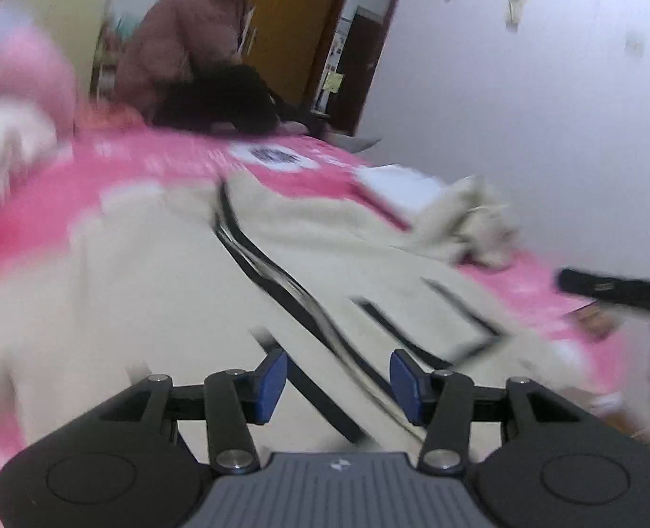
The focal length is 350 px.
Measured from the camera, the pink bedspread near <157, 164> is 56.7 cm away.
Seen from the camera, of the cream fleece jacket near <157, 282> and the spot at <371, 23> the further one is the spot at <371, 23>.
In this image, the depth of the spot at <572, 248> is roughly 113.1 cm.
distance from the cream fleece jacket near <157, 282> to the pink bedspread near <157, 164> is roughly 37.1 cm
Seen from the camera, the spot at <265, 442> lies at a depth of 19.0 cm.
